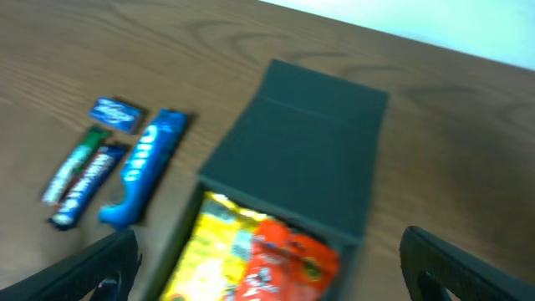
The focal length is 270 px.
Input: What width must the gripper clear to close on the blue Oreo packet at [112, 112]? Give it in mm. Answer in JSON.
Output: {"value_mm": 40}
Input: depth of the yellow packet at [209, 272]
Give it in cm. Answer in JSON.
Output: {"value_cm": 31.8}
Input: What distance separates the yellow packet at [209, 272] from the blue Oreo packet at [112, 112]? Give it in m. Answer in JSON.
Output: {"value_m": 0.286}
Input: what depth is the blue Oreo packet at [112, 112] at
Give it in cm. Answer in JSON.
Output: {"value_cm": 42.2}
